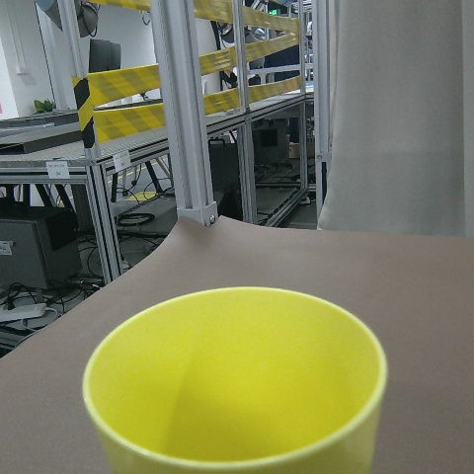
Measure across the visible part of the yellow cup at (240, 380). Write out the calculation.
Actual span ≈ 7.6 cm
Opposite edges: (84, 380), (385, 380)
Span in the image = 385 - 84 = 301 px
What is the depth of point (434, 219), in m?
0.99
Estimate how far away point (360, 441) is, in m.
0.10
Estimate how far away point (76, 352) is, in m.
0.30
